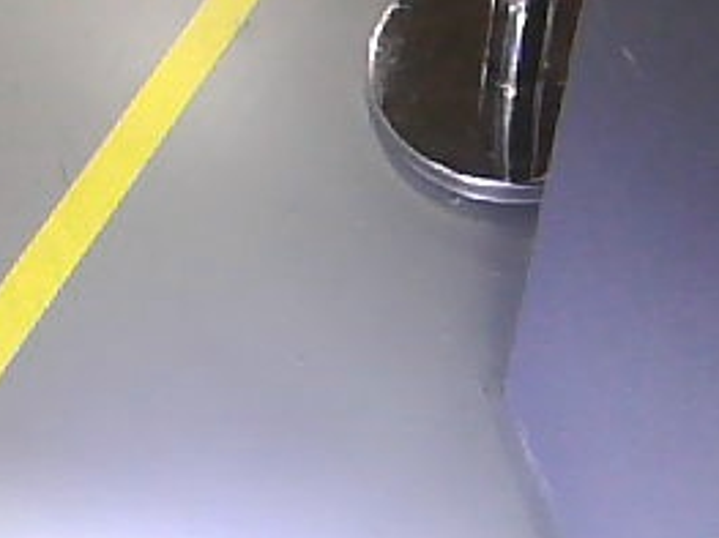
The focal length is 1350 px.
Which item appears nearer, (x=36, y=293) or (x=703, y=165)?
(x=703, y=165)

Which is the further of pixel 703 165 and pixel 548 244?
pixel 548 244

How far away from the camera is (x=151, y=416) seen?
98.8 centimetres

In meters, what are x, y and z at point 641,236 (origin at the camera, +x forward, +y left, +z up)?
(0.759, -0.157, 0.018)

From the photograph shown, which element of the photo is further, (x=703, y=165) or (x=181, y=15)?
(x=181, y=15)

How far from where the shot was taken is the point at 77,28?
1522 mm

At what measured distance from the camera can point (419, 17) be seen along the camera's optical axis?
1.428 m

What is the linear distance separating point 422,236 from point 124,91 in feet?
1.402

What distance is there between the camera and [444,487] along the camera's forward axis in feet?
3.426

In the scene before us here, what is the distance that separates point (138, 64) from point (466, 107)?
37.9cm

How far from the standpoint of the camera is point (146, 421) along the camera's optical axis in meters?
0.993

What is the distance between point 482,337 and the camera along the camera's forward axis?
118.5 cm

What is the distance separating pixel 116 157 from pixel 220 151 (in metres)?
0.127

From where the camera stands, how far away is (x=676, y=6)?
62.3 cm

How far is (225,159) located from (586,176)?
553 millimetres

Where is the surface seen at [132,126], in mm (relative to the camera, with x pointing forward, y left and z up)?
(1426, 237, 149)

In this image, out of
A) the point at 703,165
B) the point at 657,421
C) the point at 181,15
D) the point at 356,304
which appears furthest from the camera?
the point at 181,15

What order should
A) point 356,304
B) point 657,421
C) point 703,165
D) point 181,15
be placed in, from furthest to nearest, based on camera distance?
point 181,15 → point 356,304 → point 657,421 → point 703,165

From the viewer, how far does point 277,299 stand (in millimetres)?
1073

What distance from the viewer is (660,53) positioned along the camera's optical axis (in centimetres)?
65.1

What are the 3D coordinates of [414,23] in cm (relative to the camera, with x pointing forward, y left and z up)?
(141.9, -5.7, 25.6)

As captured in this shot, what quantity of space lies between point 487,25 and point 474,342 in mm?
437

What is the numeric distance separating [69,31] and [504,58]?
489mm
